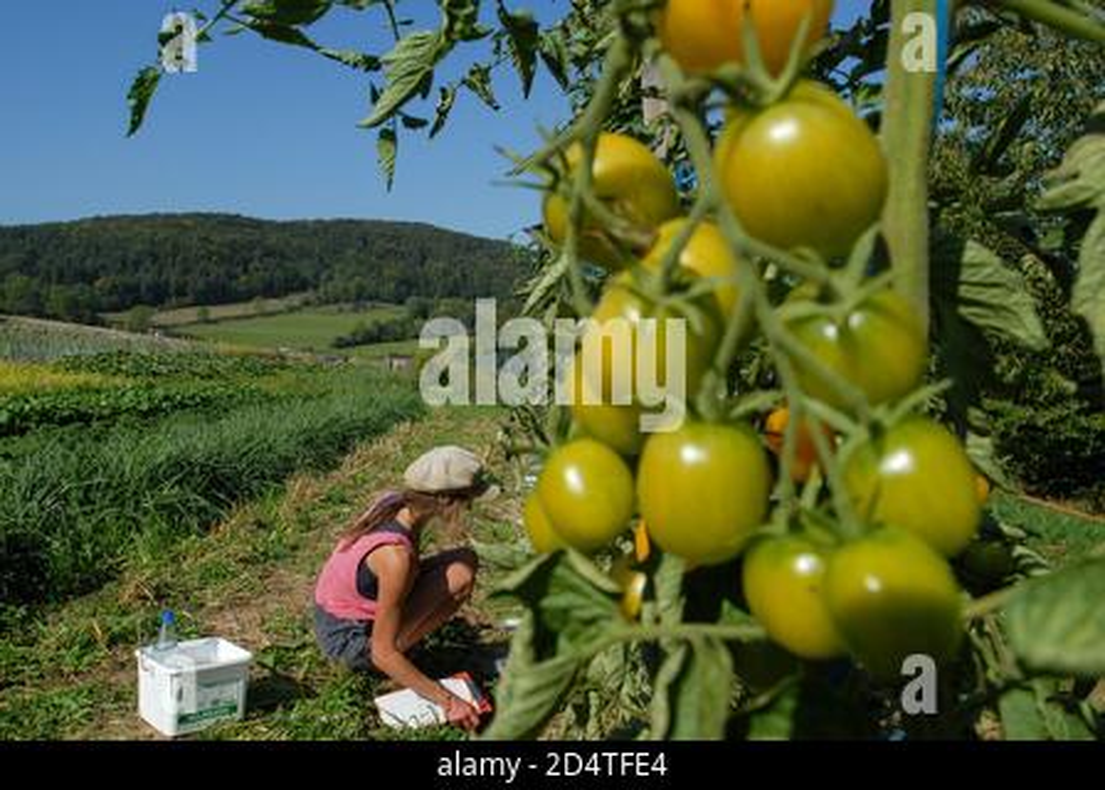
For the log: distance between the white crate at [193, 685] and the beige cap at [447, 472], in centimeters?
The distance is about 101.4cm.
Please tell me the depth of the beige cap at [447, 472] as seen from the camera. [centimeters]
I'd estimate 491.5cm.
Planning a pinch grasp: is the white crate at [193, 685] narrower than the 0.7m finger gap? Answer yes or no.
yes
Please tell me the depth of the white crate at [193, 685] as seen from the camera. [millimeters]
4487mm from the camera.
